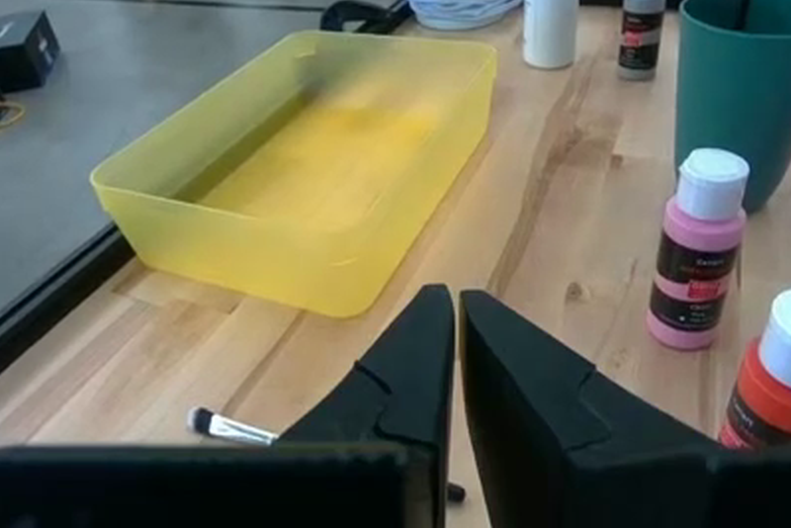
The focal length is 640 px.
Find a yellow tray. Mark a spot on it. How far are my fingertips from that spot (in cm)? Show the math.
Where the fingertips would meet: pixel (454, 314), depth: about 11.0 cm
Yellow tray: pixel (267, 198), depth: about 46.5 cm
Forward = object depth - fingertip depth = 46.5 - 11.0 = 35.5 cm
Right of the fingertips: about -10.2 cm
Down from the fingertips: about -2.2 cm
Distance = sqrt(forward^2 + right^2 + down^2) = sqrt(35.5^2 + (-10.2)^2 + (-2.2)^2) = 37.0 cm
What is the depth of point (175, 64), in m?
2.680
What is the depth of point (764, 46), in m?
0.327
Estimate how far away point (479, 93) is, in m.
0.456
